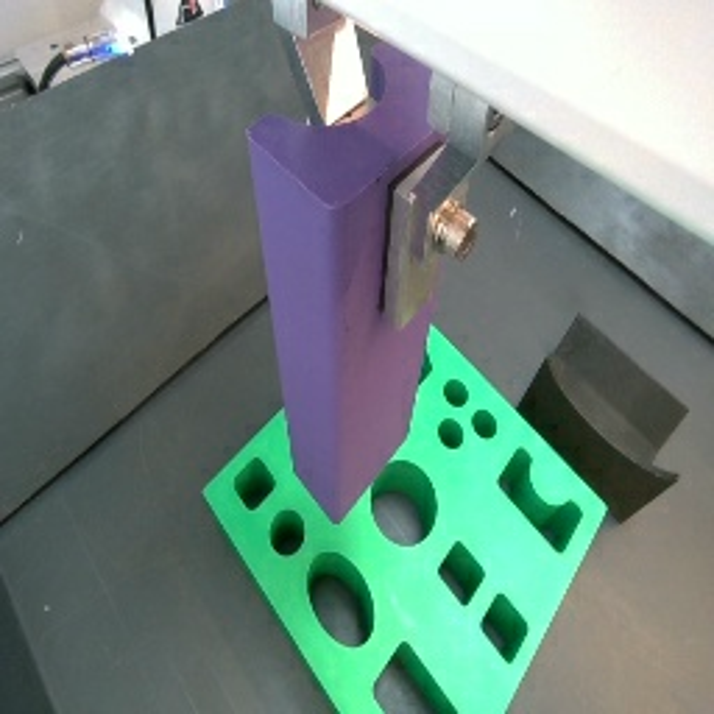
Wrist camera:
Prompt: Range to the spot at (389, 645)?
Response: ~11.6in.

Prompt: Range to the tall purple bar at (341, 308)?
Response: ~5.3in.

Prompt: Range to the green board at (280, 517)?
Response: ~13.1in.

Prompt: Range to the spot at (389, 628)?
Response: ~11.8in.

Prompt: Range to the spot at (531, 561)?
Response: ~12.8in.

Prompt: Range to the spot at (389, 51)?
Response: ~5.9in.

